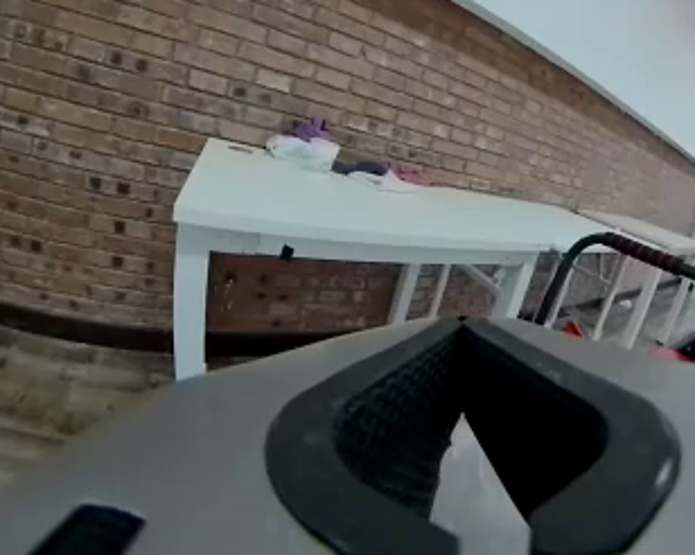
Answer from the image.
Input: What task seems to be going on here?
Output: It isn't clear, but you may be about to handle the crumpled, cloth-like items on the white table.
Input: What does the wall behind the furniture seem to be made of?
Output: It seems to be made of brownish bricks.
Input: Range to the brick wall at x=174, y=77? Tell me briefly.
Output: The depth at the brick wall at x=174, y=77 is 0.828 m.
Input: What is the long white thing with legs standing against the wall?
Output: A white table
